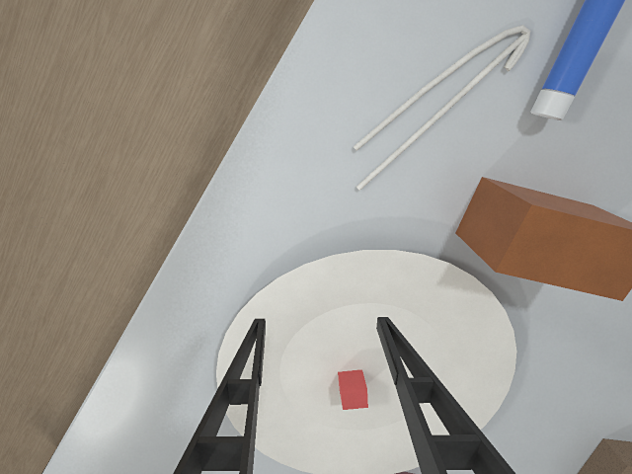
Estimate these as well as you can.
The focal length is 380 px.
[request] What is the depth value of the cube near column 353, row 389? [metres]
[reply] About 0.307 metres.
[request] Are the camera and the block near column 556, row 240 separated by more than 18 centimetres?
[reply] Yep.
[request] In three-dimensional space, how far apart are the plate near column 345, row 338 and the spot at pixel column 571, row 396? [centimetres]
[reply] About 22.0 centimetres.
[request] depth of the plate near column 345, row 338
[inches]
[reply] About 12.2 inches.
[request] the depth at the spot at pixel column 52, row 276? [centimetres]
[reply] About 98.3 centimetres.
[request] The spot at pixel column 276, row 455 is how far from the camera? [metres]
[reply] About 0.349 metres.
